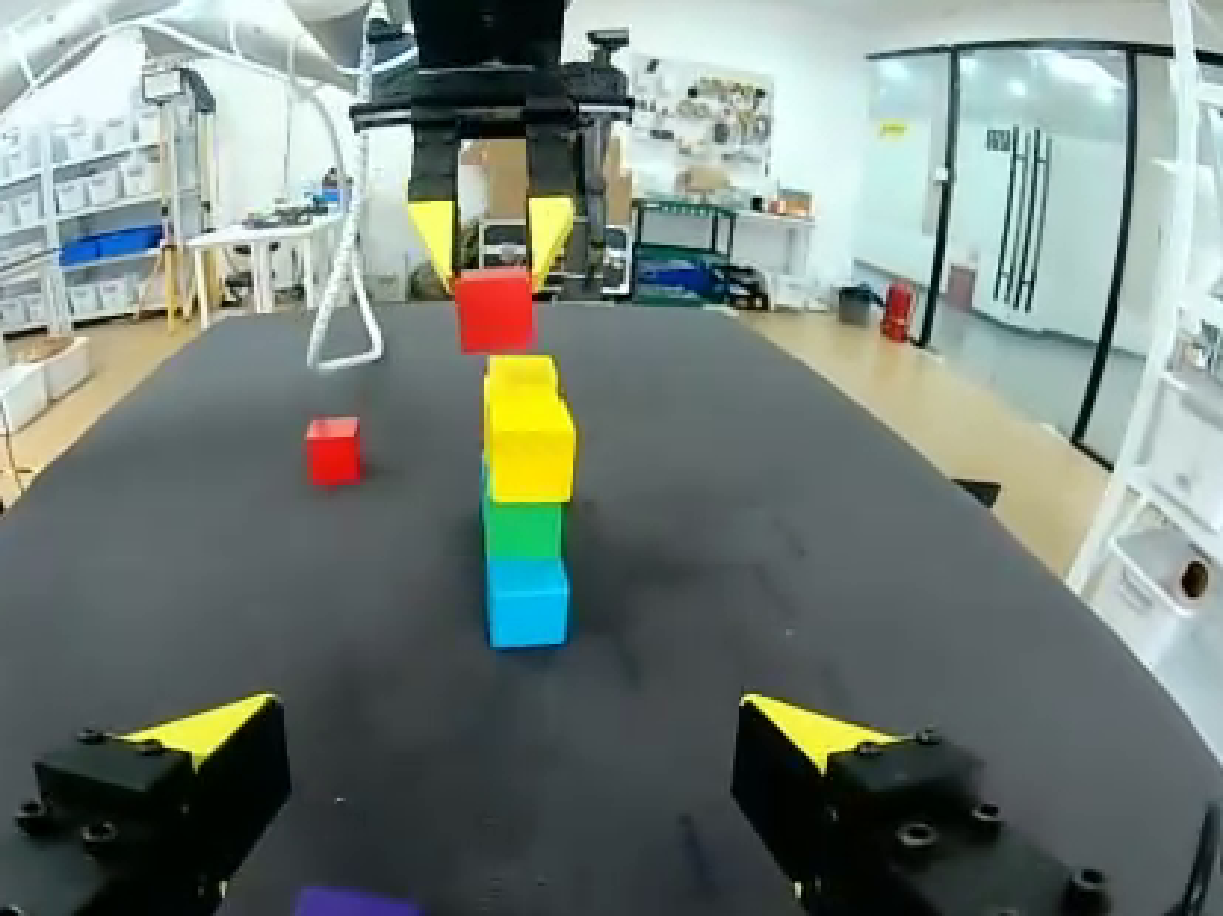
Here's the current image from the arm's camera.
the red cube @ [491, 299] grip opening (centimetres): 3.0
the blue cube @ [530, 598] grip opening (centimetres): 3.1
